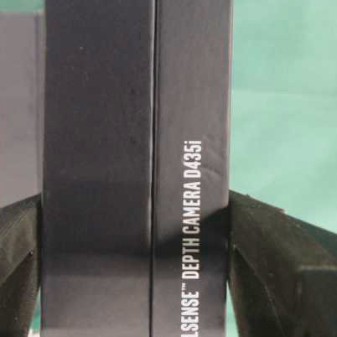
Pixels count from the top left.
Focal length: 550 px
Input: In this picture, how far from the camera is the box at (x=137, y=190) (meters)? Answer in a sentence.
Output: In this image, the depth of the box at (x=137, y=190) is roughly 0.129 m.
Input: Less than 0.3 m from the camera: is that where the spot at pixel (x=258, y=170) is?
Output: No
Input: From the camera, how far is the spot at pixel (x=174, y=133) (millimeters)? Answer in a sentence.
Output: From where the picture was taken, the spot at pixel (x=174, y=133) is about 130 mm away.
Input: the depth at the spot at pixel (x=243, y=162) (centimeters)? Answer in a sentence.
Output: Looking through the camera, the spot at pixel (x=243, y=162) is about 46.8 cm away.
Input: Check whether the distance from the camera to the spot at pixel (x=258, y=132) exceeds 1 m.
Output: No
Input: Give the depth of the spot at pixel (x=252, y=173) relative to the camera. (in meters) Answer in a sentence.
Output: Seen from the camera, the spot at pixel (x=252, y=173) lies at a depth of 0.469 m.
